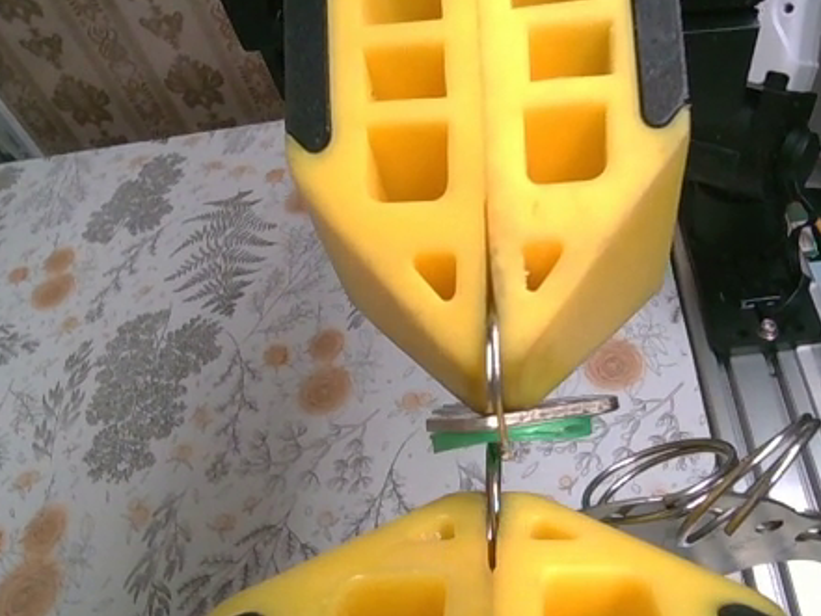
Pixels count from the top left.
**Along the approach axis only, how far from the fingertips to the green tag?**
0.6 cm

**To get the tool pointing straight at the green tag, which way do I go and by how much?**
right 1.1 cm, then up 1.1 cm

